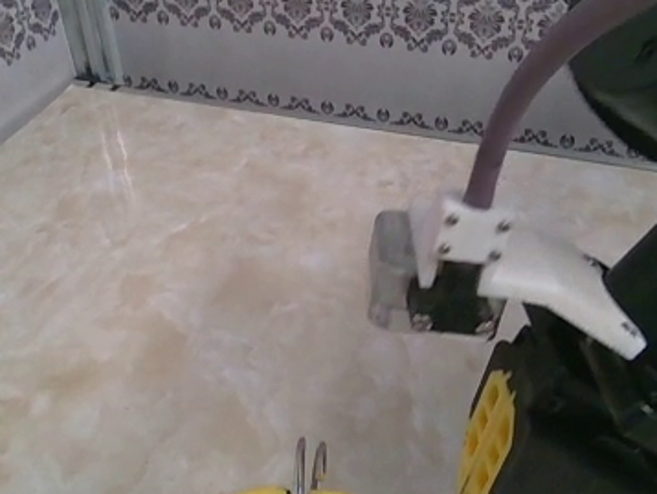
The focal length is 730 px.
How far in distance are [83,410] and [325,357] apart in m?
0.14

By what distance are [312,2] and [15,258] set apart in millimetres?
365

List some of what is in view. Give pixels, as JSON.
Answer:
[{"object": "keyring", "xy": [300, 472]}]

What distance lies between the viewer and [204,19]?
737 mm

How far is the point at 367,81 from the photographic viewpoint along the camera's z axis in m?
0.72

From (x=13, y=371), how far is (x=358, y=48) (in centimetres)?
44.2

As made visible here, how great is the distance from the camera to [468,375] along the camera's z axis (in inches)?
16.73

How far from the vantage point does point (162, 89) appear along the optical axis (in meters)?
0.81

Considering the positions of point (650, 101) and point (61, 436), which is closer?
point (650, 101)

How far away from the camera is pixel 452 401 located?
0.41 meters

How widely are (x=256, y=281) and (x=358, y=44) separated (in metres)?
0.31

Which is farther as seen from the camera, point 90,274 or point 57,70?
point 57,70

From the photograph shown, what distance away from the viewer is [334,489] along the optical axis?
1.235ft

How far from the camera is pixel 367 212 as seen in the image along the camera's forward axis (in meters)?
0.55

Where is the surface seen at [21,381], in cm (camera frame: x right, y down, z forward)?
(-18.6, 8.1, 42.5)

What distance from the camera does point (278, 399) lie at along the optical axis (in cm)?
41.2

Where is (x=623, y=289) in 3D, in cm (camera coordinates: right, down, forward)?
(9.2, 1.3, 22.9)
